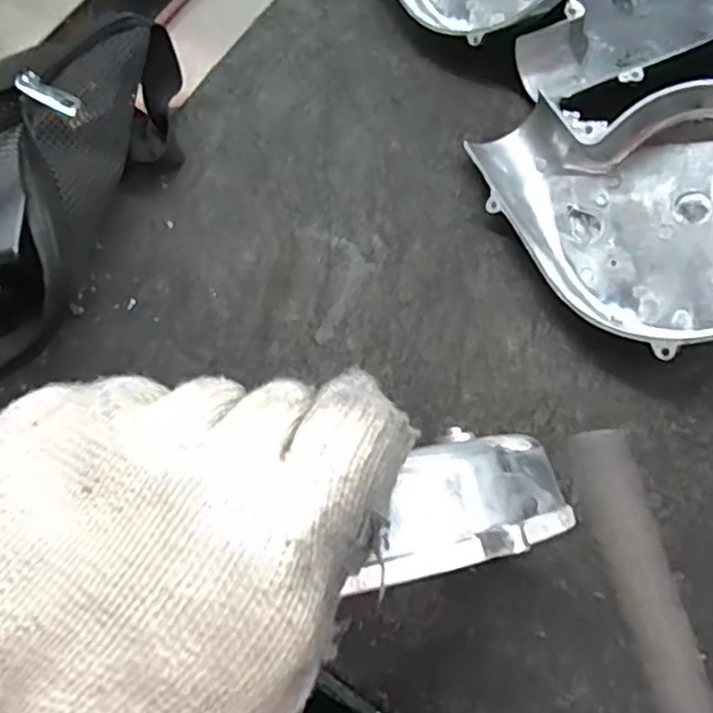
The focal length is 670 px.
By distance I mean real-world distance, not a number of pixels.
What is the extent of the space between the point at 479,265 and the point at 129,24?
0.288 m

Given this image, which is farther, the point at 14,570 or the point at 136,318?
the point at 136,318

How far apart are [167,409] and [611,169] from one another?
0.332m

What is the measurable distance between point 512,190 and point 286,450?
12.07 inches

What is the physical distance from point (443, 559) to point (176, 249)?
0.314 meters

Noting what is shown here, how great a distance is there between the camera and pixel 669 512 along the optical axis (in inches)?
13.95

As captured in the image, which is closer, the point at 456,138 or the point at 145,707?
the point at 145,707

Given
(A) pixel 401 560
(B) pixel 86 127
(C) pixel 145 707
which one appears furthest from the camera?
(B) pixel 86 127

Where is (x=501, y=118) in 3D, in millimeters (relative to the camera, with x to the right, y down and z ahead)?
(103, -171, 455)

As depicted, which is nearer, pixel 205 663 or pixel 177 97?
pixel 205 663

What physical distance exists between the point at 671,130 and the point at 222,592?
1.197ft

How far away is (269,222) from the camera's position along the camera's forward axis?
436 millimetres

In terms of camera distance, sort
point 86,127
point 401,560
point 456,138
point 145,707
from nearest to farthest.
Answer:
point 145,707 → point 401,560 → point 86,127 → point 456,138

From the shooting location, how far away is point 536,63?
0.452 m

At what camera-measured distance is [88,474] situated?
149mm

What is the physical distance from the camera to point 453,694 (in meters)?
0.337

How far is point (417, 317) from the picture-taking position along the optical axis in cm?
40.6

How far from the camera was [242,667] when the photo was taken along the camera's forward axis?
141 mm

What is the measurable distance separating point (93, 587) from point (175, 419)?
1.52 inches

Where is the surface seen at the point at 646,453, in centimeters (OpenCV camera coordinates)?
(15.2, 4.7, 36.5)

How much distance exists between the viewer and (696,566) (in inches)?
13.61

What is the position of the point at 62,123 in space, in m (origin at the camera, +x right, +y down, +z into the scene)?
(-0.177, -0.141, 0.389)

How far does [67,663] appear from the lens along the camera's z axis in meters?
0.138
